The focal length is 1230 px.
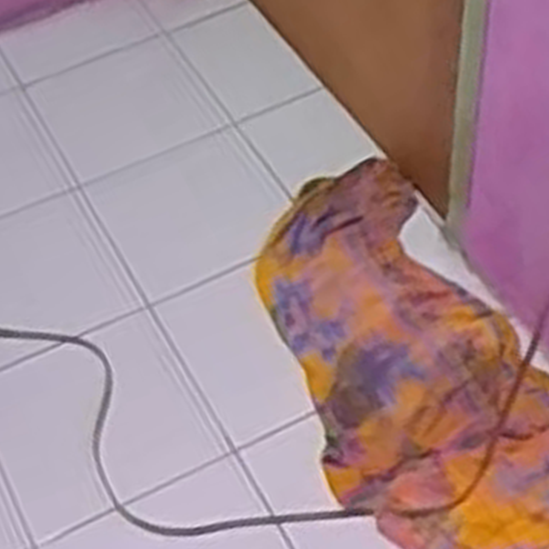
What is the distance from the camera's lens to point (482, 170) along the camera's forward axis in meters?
1.73

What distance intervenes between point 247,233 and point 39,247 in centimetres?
34.6

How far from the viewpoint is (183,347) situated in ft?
5.96

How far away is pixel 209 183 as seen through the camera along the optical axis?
6.714 feet

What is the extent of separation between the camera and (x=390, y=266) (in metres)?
1.89

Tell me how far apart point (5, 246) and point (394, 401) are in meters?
0.70

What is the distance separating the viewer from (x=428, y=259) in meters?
1.89

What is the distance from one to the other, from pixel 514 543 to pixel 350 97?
3.021 ft

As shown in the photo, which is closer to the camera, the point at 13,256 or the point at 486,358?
the point at 486,358

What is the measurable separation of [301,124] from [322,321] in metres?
0.45

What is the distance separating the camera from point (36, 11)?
7.409 feet

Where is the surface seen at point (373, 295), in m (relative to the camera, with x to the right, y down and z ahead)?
(0.148, 0.030, 1.852)

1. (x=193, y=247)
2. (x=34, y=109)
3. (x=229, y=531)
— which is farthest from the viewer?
(x=34, y=109)

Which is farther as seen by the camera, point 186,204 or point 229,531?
point 186,204

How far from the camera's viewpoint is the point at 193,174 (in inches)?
81.22

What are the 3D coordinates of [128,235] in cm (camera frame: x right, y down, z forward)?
(-23.9, -6.4, 199.4)

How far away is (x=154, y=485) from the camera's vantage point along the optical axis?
1673mm

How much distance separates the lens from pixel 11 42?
2.25m

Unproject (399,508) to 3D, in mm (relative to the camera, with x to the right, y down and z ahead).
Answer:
(162, 302, 1629)

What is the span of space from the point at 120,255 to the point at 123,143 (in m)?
0.24

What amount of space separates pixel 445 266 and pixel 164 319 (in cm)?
43.2

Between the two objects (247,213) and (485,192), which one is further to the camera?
(247,213)

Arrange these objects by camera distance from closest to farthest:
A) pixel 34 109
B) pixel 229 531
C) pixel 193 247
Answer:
pixel 229 531 < pixel 193 247 < pixel 34 109
